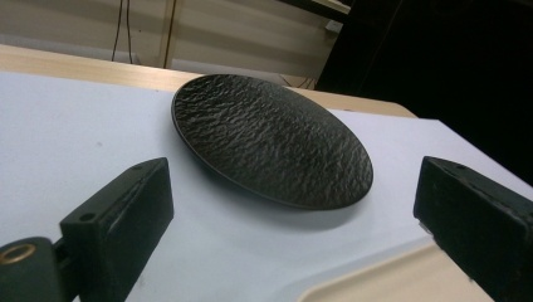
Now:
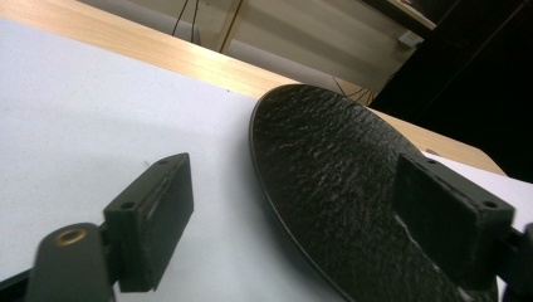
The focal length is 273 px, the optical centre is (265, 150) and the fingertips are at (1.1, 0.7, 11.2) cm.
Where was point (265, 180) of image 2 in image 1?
[189, 139]
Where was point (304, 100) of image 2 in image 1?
[219, 85]
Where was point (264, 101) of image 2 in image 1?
[182, 89]
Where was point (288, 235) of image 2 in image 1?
[216, 172]
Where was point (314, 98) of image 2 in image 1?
[228, 83]
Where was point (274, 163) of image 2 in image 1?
[195, 127]
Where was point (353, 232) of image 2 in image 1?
[263, 163]
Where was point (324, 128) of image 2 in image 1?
[239, 103]
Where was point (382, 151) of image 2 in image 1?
[291, 112]
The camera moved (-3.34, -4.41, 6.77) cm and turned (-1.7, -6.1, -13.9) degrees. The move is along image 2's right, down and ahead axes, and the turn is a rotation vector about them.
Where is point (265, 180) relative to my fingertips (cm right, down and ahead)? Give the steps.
Match in image 1: (189, 139)
Lens distortion: small
Without the rotation = (189, 139) rotated by (1.7, 6.1, 13.9) degrees = (225, 117)
Parallax in y = 117 - 180 = -63 px
Pixels from centre = 117 - 150 = -33 px
Depth = (focal length * move down - pixels from centre * move ahead) / parallax = (273 * (-4.41) - (-33) * 6.77) / (-63) = (-1203.93 - (-223.41)) / (-63) = -980.52 / (-63) = 15.6 cm
Right of the camera = (x - centre x) * depth / focal length = (265 - 265) * 15.6 / 273 = 0.0 cm
Down from the camera = (y - centre y) * depth / focal length = (180 - 150) * 15.6 / 273 = 1.7 cm
From the fingertips = (right, down, depth) - fingertips = (0.0, 1.7, 15.6) - (1.1, 0.7, 11.2) = (-1.1, 1.0, 4.4) cm
Would closing now pinch that exact spot? no
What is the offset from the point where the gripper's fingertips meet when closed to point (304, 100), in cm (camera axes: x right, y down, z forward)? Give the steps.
Match in image 1: (219, 85)
Lens distortion: small
Without the rotation = (219, 85) rotated by (1.7, 6.1, 13.9) degrees = (266, 71)
Parallax in x = 266 - 304 = -38 px
Pixels from centre = 266 - 265 = 1 px
Depth = (focal length * move right - pixels from centre * move ahead) / parallax = (273 * (-3.34) - 1 * 6.77) / (-38) = (-911.82 - 6.77) / (-38) = -918.59 / (-38) = 24.2 cm
Right of the camera = (x - centre x) * depth / focal length = (304 - 265) * 24.2 / 273 = 3.5 cm
Down from the camera = (y - centre y) * depth / focal length = (100 - 150) * 24.2 / 273 = -4.4 cm
From the fingertips = (right, down, depth) - fingertips = (3.5, -4.4, 24.2) - (1.1, 0.7, 11.2) = (2.4, -5.1, 13.0) cm
Would closing now pinch that exact spot? no
